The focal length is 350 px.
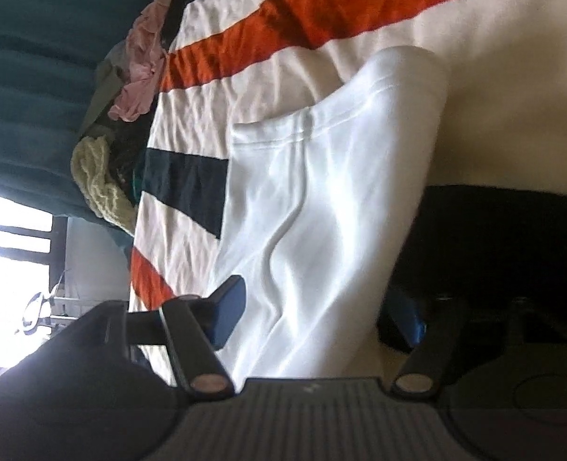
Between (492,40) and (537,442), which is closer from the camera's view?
(537,442)

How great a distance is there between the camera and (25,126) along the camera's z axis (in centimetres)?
131.1

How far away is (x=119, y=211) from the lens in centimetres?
129.8

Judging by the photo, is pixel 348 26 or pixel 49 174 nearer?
pixel 348 26

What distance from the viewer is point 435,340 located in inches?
2.83

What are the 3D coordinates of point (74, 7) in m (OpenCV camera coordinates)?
(-1.142, -1.128, 1.327)

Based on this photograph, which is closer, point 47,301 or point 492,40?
point 492,40

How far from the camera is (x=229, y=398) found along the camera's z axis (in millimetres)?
58

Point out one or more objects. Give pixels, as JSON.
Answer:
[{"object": "garment", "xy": [331, 190]}, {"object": "teal curtain", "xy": [25, 48]}]

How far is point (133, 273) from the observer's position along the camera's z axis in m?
0.697

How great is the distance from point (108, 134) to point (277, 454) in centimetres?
154.1

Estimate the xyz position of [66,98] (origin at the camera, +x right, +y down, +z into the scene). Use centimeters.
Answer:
(-109.2, -61.7, 140.4)

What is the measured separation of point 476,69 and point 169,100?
58.3cm

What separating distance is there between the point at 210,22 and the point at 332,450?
60.6 cm

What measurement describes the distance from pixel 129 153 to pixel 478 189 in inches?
53.21

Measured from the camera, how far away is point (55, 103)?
1.380m

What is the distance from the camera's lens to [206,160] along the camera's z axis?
1.498 ft

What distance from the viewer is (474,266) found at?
0.138 m
